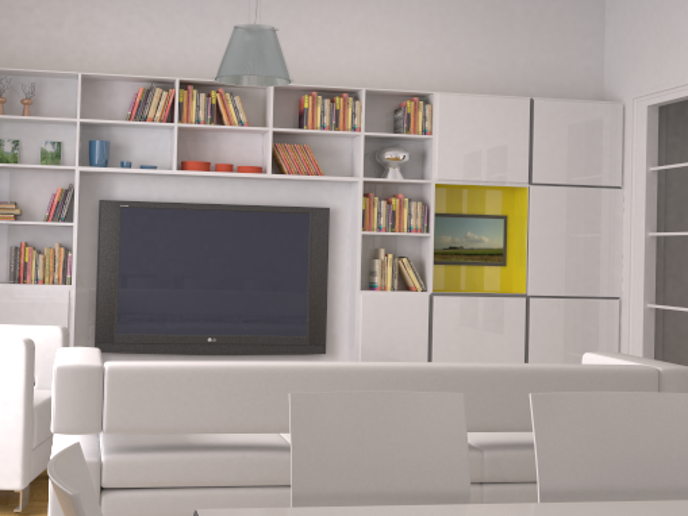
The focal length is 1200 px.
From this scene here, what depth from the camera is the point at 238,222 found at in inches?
340

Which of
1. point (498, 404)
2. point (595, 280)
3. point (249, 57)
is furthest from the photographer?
point (595, 280)

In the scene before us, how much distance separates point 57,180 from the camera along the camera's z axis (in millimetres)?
8431

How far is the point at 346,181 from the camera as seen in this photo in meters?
8.69

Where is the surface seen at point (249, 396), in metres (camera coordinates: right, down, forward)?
(-0.36, 0.53, 4.60)

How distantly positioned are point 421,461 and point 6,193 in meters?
5.88

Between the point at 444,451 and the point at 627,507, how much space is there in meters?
0.54

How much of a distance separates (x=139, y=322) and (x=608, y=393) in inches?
220

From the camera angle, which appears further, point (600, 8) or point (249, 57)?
point (600, 8)

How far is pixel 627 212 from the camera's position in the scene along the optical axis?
29.4 feet

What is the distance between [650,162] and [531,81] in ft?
3.90

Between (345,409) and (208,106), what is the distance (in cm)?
552

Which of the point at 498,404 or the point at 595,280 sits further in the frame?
the point at 595,280

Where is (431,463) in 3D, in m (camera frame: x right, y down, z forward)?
(0.23, 0.54, 3.16)

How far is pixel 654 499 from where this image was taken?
3.27m

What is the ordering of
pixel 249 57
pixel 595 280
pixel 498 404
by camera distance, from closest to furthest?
pixel 498 404 < pixel 249 57 < pixel 595 280

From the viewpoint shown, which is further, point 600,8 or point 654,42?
point 600,8

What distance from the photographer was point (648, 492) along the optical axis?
3.27 metres

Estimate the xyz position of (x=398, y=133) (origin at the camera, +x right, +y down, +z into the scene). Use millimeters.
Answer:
(398, -922, 8802)

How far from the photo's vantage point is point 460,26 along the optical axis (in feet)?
30.0

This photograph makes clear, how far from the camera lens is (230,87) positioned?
867 centimetres

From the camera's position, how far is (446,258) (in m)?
9.04

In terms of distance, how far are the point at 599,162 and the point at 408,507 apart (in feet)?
21.7
